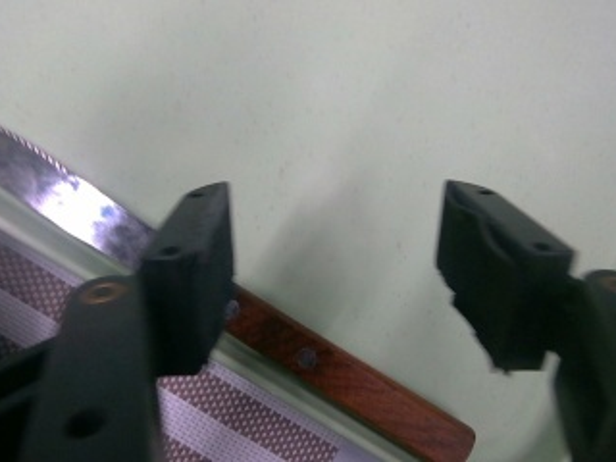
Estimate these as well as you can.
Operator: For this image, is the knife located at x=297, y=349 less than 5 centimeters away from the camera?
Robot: no
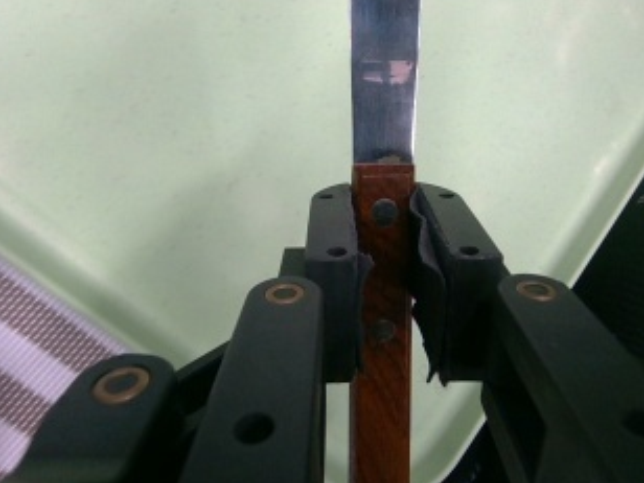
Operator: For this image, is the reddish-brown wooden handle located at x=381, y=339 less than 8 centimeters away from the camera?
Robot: no
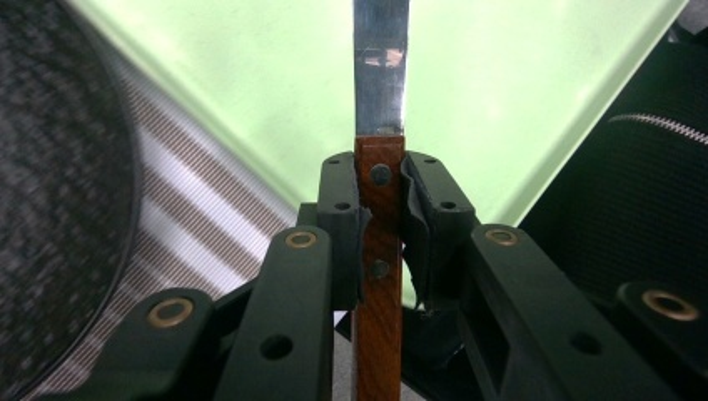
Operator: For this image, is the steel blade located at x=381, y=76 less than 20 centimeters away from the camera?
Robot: yes
